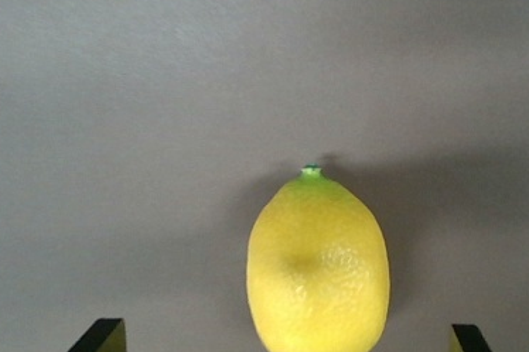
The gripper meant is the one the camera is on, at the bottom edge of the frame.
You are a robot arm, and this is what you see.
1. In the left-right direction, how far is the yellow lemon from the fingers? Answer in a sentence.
With respect to the gripper tips, the lateral displacement of the yellow lemon is 8 mm to the right.
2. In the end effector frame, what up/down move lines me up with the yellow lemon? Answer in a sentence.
Aligning the fingers with the yellow lemon, as seen in the wrist camera, takes a vertical move of 9 mm up.
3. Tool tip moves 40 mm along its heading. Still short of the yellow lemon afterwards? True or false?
True
